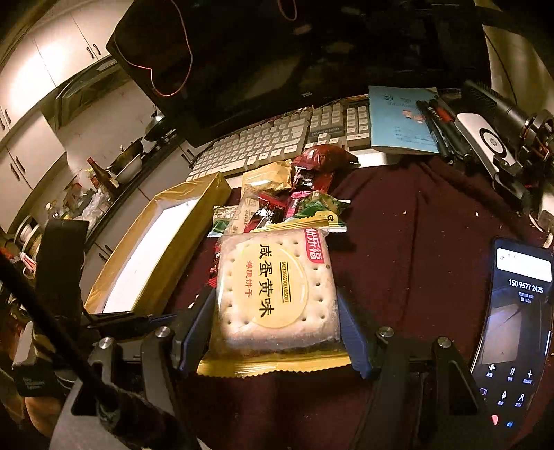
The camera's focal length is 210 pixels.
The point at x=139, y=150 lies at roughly 1076 millimetres from the camera.
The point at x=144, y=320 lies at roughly 155 millimetres from the camera.
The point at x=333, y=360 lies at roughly 92 millimetres from the camera.
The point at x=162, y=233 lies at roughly 369 millimetres from the camera.
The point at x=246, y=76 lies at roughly 318 millimetres from the camera.
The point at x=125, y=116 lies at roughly 1175 millimetres from the camera.
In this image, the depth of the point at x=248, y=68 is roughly 301 millimetres.
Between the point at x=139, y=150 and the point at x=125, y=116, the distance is 507 millimetres.
